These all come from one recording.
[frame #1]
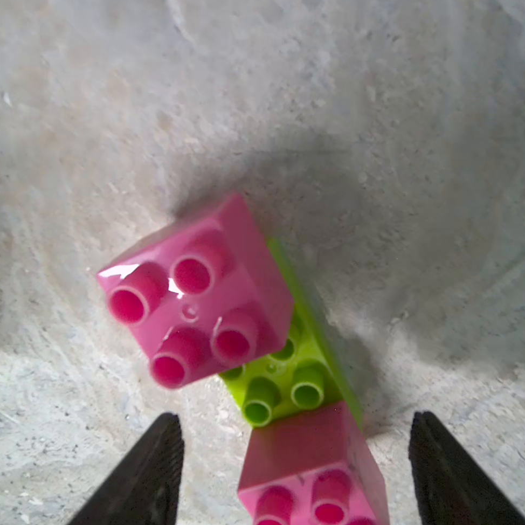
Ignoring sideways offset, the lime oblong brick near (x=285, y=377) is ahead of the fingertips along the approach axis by 1.1 centimeters.
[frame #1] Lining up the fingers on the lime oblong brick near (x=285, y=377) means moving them 0.2 centimeters left and 0.7 centimeters up.
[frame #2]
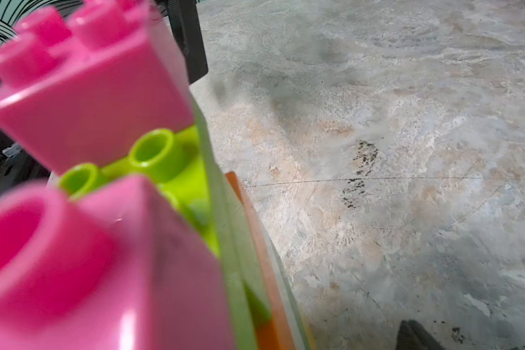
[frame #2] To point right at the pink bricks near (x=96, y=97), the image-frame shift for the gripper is up.
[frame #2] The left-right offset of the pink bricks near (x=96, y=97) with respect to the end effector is 3.5 centimeters left.
